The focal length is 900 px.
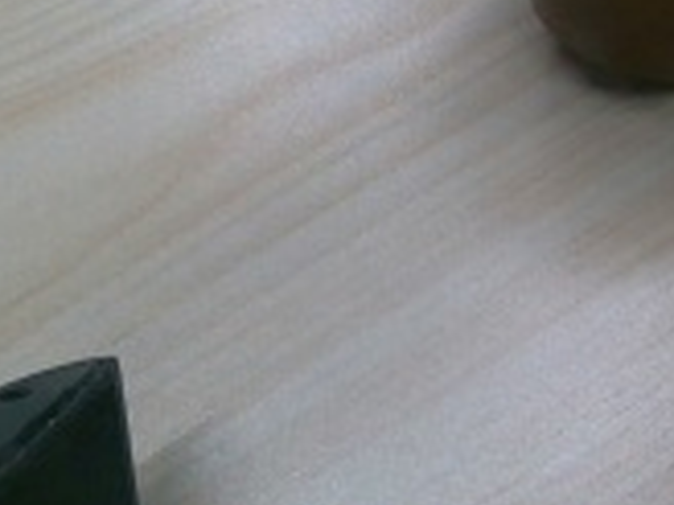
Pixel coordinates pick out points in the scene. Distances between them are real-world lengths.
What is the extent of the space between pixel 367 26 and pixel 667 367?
0.231 ft

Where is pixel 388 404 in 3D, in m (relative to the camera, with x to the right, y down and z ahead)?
(0.007, 0.019, 0.110)

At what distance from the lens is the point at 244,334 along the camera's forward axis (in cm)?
11.8

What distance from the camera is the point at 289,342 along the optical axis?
0.116 metres

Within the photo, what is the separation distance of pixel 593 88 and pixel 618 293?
35mm

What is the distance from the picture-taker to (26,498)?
0.073 meters

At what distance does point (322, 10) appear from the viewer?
14.5cm

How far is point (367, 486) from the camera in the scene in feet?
0.345

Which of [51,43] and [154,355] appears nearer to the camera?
[154,355]

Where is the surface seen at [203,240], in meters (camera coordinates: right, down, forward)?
(-0.018, -0.001, 0.126)

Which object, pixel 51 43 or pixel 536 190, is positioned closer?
pixel 536 190

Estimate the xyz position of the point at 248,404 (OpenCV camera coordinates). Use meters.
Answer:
(-0.011, 0.019, 0.113)

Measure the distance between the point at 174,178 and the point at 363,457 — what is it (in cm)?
5.0

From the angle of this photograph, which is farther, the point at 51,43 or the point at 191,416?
the point at 51,43

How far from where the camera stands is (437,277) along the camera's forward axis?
0.119m

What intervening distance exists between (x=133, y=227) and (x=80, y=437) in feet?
0.166

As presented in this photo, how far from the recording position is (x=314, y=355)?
0.115 m

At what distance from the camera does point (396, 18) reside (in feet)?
0.468

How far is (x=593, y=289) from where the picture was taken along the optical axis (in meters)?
0.115

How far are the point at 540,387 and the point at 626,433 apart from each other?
12mm

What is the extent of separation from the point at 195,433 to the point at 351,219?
3.6 centimetres
